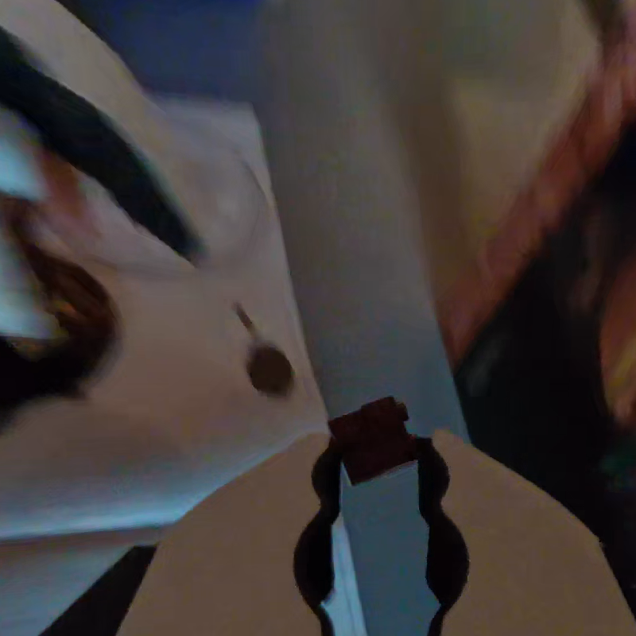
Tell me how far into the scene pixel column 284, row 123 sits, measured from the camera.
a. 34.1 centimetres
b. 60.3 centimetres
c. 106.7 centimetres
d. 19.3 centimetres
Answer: a. 34.1 centimetres
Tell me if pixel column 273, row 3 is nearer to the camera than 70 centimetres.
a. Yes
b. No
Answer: a. Yes
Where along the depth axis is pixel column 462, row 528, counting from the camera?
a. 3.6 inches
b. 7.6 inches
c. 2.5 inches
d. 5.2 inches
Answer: a. 3.6 inches
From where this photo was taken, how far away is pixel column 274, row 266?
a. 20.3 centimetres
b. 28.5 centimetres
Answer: b. 28.5 centimetres
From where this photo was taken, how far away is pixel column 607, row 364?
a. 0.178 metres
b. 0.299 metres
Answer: a. 0.178 metres
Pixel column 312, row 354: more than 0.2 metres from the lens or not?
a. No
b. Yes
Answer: b. Yes
